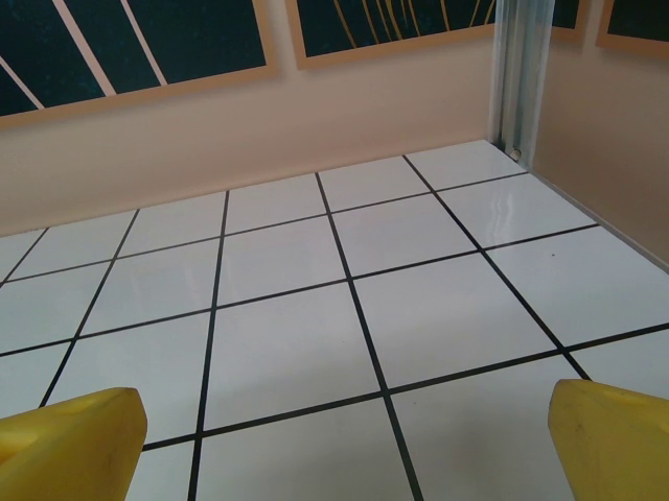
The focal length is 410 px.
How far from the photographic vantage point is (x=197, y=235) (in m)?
0.388

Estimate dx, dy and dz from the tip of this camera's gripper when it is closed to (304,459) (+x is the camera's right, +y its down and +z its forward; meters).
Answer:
(-0.016, 0.063, 0.103)

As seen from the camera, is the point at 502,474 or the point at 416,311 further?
the point at 416,311

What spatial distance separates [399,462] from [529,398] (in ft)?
0.241

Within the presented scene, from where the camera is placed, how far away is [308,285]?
11.92 inches

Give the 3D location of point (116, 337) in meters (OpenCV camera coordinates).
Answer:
(-0.152, 0.058, 0.286)

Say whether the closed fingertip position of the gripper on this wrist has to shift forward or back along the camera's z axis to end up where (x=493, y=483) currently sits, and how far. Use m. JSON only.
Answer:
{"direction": "forward", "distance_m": 0.082}

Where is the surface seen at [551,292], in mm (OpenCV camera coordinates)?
(139, 24, 262)

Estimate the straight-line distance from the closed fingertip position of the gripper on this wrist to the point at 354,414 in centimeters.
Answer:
12.8

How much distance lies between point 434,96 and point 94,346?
1.389ft

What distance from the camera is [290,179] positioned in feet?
1.506

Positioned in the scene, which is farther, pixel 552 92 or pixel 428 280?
pixel 552 92

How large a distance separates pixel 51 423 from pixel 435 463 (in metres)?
0.161

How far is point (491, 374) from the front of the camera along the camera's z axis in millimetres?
219

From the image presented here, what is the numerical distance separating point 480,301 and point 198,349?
0.184 meters

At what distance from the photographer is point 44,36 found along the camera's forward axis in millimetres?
391

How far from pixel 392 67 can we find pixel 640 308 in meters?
0.342

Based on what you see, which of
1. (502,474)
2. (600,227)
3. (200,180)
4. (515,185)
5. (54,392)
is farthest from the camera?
(200,180)

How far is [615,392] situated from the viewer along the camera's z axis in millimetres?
80

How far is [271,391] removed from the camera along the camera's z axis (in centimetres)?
23.1

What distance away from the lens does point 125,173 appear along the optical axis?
0.468 m

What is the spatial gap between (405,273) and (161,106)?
32.4cm

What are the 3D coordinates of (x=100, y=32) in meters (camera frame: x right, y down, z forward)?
(-0.227, -0.216, 0.397)

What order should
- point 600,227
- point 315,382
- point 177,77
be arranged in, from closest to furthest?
point 315,382, point 600,227, point 177,77

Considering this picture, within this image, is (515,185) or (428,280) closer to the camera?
(428,280)

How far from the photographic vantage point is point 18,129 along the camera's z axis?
16.84 inches

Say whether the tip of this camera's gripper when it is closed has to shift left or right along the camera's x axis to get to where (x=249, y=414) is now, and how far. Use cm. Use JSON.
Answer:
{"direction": "left", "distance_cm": 4.7}
